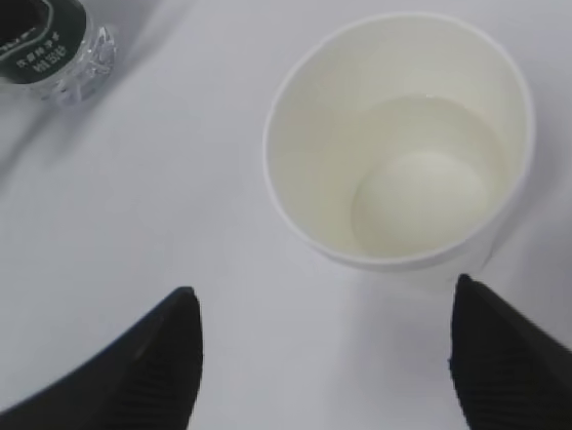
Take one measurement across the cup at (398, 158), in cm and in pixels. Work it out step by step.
Actual size ≈ 7.9 cm
Endpoints: (392, 270), (407, 14)
Size in pixels = √((407 − 392)² + (270 − 14)²) = 256 px
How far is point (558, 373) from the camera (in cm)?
7.9
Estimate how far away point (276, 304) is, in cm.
22.5
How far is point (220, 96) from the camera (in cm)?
28.0
